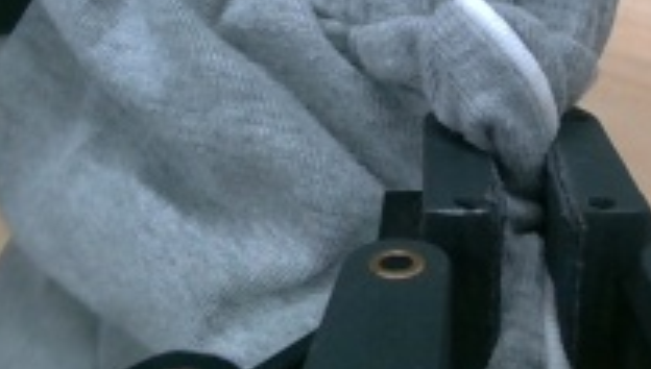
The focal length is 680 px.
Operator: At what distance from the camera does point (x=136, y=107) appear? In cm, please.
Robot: 11.0cm
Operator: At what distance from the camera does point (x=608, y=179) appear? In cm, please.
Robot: 7.9cm
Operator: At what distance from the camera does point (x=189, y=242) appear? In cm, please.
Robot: 11.0cm
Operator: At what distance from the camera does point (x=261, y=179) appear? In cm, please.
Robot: 10.3cm
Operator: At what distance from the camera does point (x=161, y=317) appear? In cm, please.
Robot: 10.7cm
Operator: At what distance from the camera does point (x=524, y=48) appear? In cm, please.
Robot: 8.8cm
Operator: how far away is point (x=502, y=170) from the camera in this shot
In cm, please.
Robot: 9.1cm
